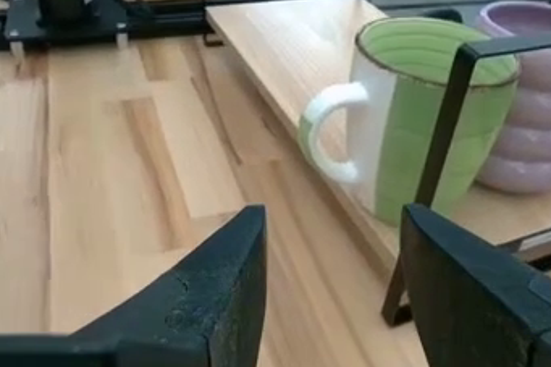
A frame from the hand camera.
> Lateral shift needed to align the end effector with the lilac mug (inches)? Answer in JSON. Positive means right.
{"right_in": 5.7}
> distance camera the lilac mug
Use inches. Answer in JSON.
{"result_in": 12.3}
